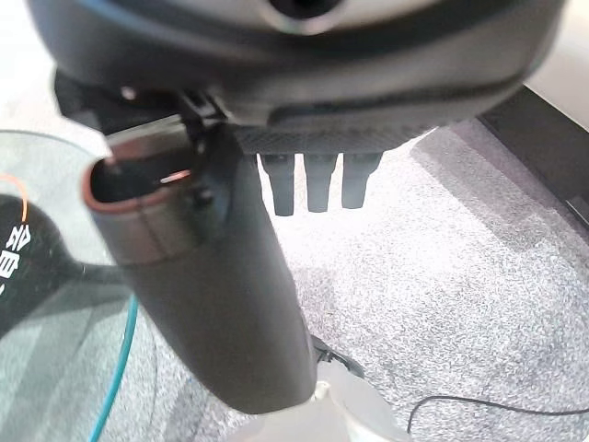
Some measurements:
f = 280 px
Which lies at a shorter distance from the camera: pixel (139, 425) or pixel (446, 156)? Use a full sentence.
Of pixel (139, 425) and pixel (446, 156), the shallower in depth is pixel (139, 425).
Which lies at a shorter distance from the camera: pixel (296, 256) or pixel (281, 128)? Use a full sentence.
Of pixel (296, 256) and pixel (281, 128), the shallower in depth is pixel (281, 128).
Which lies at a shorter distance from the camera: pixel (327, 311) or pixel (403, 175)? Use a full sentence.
Of pixel (327, 311) and pixel (403, 175), the shallower in depth is pixel (327, 311).
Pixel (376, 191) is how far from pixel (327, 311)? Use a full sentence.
Measured point to point, pixel (327, 311) and pixel (376, 191) are 29.2 centimetres apart.
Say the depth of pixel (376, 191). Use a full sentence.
Looking through the camera, pixel (376, 191) is about 63.4 centimetres away.
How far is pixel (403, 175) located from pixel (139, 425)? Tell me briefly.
Straight-line distance, pixel (403, 175) to pixel (139, 425): 72.5 centimetres.
